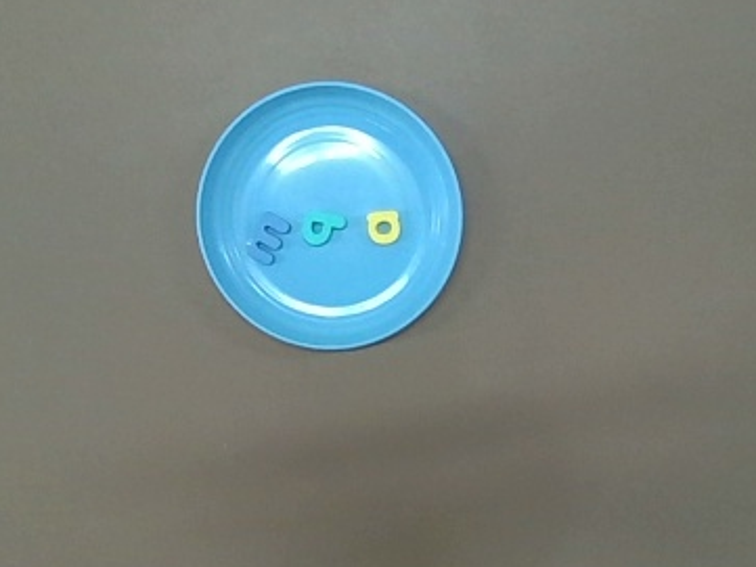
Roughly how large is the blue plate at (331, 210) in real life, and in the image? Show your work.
True size ≈ 19.7 cm
Opposite edges: (329, 82), (329, 348)
Size in pixels = 348 - 82 = 266 px
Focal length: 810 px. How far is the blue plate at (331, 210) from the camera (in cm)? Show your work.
Depth = focal length * true size / size in pixels = 810 * 19.7 / 266 = 60.0 cm
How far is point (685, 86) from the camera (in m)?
0.606
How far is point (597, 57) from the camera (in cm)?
60.5
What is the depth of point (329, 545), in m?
0.668
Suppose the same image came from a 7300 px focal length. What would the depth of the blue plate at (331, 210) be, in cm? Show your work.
Depth = focal length * true size / size in pixels = 7300 * 19.7 / 266 = 540.6 cm
